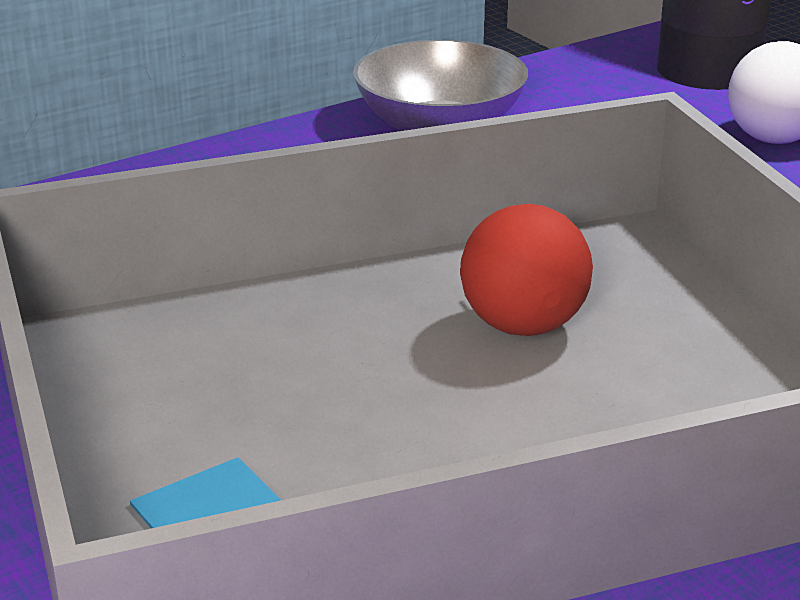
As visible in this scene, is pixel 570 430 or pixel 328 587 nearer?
pixel 328 587

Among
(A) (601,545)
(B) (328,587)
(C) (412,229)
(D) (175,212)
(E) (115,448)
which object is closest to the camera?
(B) (328,587)

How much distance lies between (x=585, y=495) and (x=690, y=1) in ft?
1.823

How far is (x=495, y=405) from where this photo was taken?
70.5 centimetres

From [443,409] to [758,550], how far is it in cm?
16.5

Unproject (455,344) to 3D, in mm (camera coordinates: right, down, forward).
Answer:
(29, 23, 752)

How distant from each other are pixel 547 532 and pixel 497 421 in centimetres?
12.9

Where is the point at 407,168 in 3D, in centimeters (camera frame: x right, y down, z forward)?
(0.4, -7.3, 80.9)

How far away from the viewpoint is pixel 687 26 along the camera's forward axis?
103.4 centimetres

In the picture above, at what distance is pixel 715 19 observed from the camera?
40.25 inches

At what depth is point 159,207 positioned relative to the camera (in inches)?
30.31

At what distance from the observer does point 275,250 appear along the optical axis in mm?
806

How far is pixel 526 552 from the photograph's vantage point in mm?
571

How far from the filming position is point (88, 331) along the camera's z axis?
30.03 inches

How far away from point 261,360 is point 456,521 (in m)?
0.216

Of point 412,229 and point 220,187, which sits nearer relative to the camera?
point 220,187

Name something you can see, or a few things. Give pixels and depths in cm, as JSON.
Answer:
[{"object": "bowl", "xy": [439, 82], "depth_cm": 102.6}]

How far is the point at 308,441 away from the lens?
68.0cm
